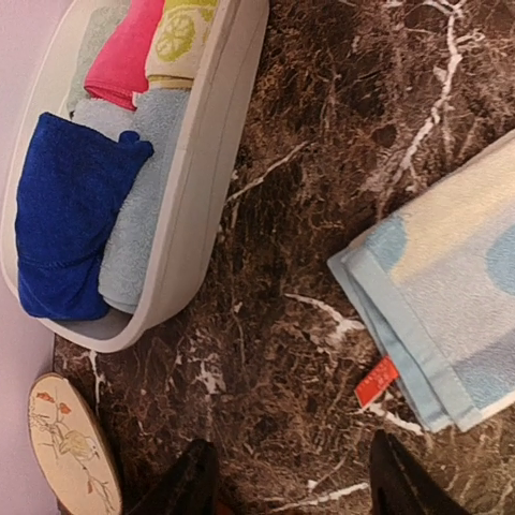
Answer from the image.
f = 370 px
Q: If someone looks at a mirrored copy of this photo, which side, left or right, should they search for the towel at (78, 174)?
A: Right
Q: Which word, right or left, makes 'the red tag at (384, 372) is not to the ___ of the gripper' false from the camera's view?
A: Right
